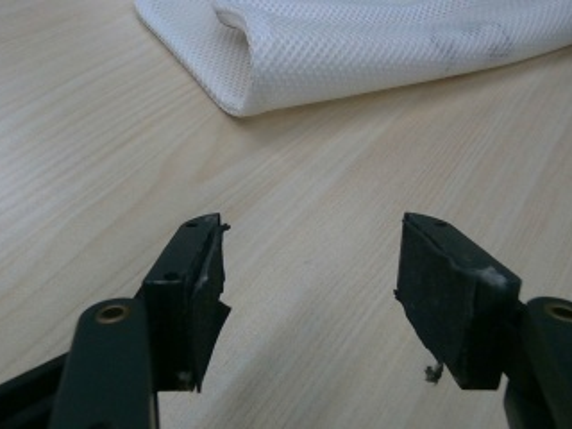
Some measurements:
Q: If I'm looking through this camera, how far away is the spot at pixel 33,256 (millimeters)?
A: 164
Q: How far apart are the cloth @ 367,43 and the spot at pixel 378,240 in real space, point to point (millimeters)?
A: 114
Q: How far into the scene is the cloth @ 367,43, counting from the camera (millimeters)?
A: 217
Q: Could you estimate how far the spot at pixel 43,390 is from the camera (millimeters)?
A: 63
